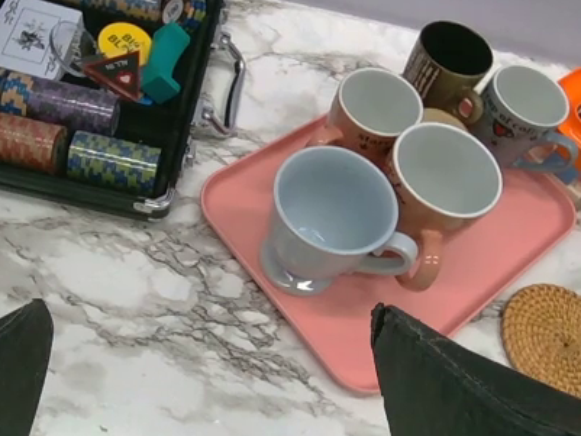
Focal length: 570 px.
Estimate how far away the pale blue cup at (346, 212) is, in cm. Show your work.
True size ≈ 8.8 cm
Edges: (270, 230), (396, 201)
Size in pixels = √((396 - 270)² + (230 - 201)²) = 129 px
Depth = focal length × true size / size in pixels = 570 × 8.8 / 129 = 38.9 cm
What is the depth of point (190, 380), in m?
0.40
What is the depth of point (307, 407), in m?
0.41
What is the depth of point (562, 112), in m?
0.47
